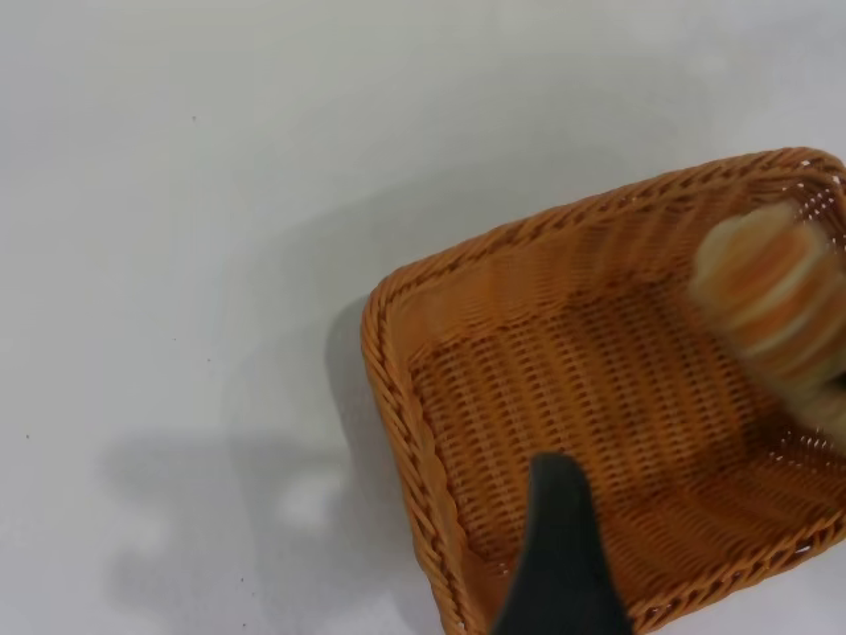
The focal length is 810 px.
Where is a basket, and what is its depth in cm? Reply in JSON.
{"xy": [529, 369], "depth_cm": 48.3}
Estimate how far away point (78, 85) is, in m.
0.468
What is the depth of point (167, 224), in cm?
46.6
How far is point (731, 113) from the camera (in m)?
0.561
